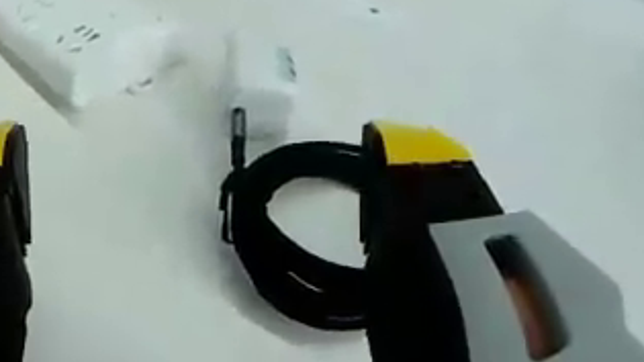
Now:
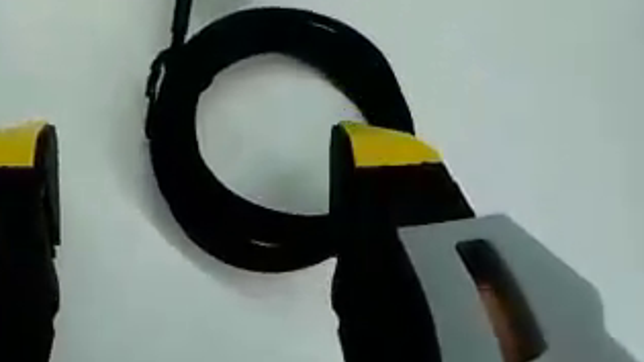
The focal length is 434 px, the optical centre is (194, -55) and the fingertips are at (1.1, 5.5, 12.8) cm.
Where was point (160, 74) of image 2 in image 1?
[229, 194]
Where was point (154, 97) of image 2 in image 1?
[227, 210]
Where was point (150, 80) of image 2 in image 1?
[221, 199]
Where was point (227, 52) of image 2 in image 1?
[281, 174]
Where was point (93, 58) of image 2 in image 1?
[162, 192]
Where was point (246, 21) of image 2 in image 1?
[292, 152]
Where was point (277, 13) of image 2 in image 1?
[314, 144]
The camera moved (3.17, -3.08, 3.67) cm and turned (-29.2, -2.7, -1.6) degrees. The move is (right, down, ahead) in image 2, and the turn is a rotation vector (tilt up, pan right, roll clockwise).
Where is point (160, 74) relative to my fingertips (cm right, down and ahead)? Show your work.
Match in image 1: (229, 194)
Lens distortion: too large to triangulate
Estimated depth ≈ 14.1 cm
Right of the camera ≈ -1.1 cm
Down from the camera ≈ 4.4 cm
From the fingertips = (right, down, depth) - fingertips = (-1.1, 4.4, 14.1) - (1.1, 5.5, 12.8) = (-2.2, -1.1, 1.3) cm
Would the fingertips close on that exact spot? maybe
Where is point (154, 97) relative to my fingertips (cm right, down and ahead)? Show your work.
Match in image 1: (227, 210)
Lens distortion: too large to triangulate
Estimated depth ≈ 13.5 cm
Right of the camera ≈ -1.3 cm
Down from the camera ≈ 5.0 cm
From the fingertips = (right, down, depth) - fingertips = (-1.3, 5.0, 13.5) - (1.1, 5.5, 12.8) = (-2.4, -0.5, 0.7) cm
Would the fingertips close on that exact spot? maybe
